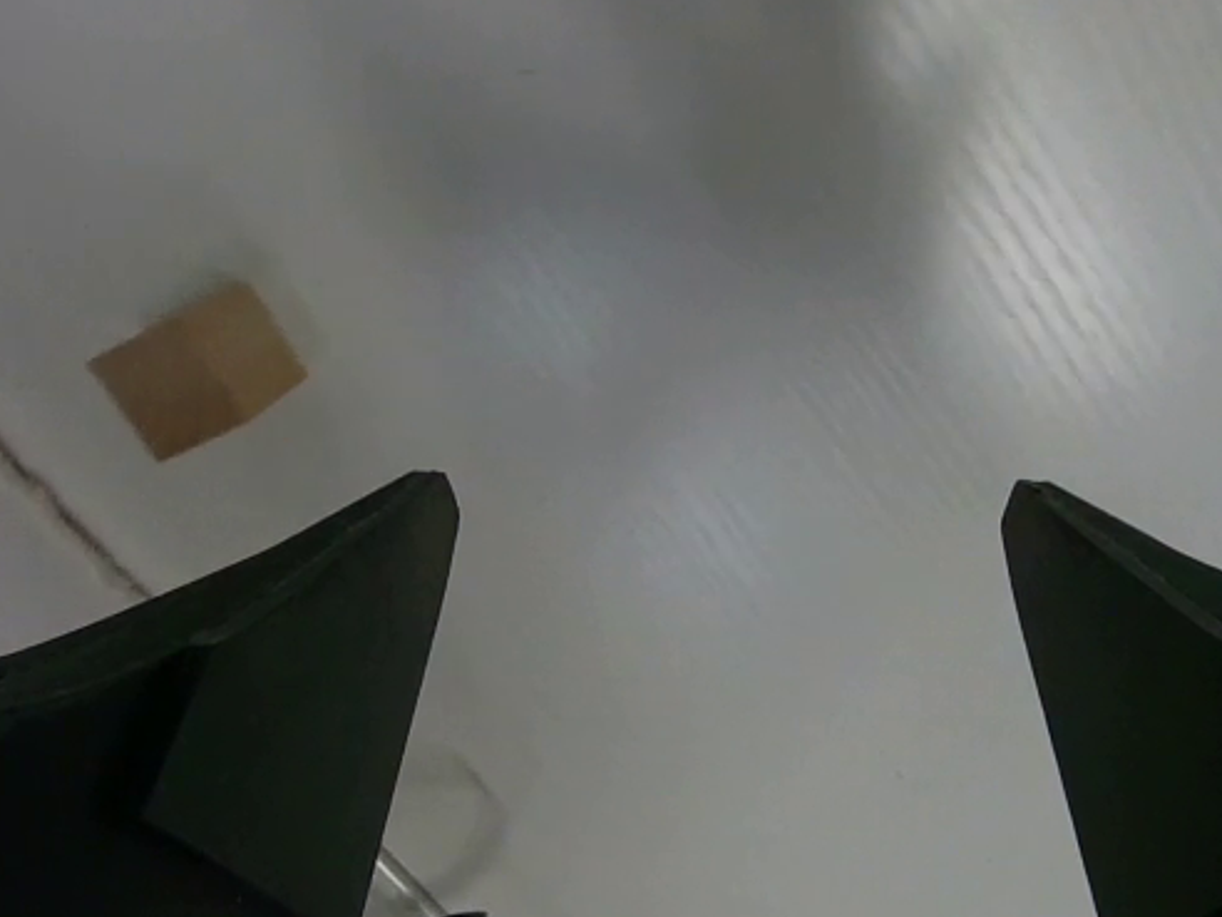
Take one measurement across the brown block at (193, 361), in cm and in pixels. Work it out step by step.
Actual size ≈ 2.9 cm
Opposite edges: (169, 319), (231, 429)
Size in the image = sqrt((231 - 169)^2 + (429 - 319)^2) = 126 px
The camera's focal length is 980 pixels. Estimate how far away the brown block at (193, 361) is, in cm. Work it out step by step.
Depth = focal length * actual size / size in the image = 980 * 2.9 / 126 = 22.6 cm
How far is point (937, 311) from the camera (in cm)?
24.0
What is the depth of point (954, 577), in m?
0.27
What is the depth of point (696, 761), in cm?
29.5
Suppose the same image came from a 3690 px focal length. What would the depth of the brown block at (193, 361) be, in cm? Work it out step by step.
Depth = focal length * actual size / size in the image = 3690 * 2.9 / 126 = 84.9 cm
